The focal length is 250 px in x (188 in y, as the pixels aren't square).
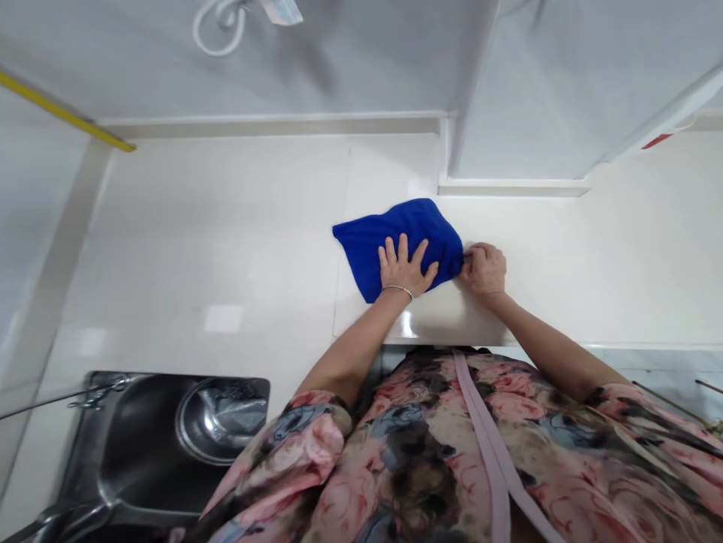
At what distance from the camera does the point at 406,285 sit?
433 millimetres

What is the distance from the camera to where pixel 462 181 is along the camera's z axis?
17.48 inches

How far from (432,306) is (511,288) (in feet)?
1.07

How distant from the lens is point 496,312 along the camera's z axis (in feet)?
1.23

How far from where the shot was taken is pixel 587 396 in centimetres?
23.2

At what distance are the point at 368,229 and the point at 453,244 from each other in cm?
17.7

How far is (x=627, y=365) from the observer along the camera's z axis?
100.6 centimetres

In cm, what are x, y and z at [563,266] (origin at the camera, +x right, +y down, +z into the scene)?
(50.4, -1.7, 53.1)

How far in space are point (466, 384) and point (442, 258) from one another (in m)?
0.28

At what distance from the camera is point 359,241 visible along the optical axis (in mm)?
501

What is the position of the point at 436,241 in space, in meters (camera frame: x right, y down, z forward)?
(0.147, -0.077, 0.465)

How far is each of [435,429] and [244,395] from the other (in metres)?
0.67

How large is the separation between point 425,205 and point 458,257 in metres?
0.16

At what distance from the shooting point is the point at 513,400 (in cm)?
21.5

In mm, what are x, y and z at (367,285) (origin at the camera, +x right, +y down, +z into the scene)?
(14, 35, 487)

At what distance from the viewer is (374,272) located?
490mm

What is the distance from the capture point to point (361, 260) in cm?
49.4

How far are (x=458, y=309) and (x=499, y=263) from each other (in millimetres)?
136
